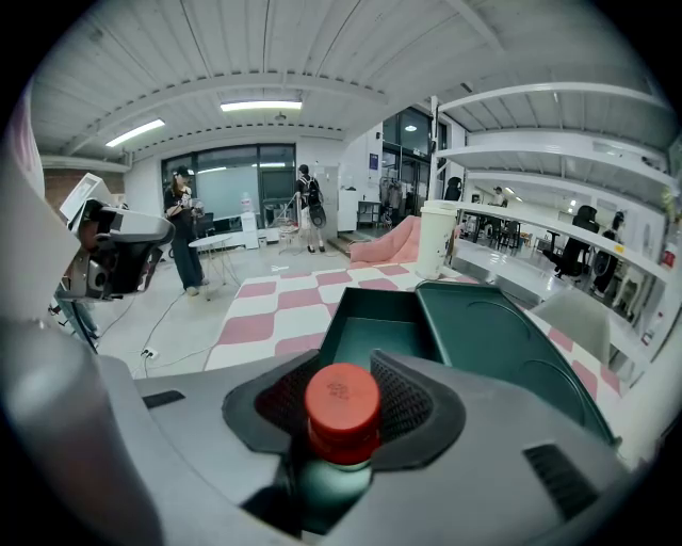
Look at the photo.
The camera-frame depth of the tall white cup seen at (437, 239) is 13.5 in.
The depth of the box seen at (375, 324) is 9.5 in.
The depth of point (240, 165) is 127.8 in.
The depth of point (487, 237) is 133.5 in.
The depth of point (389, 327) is 9.2 in.
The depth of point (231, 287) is 74.7 in.
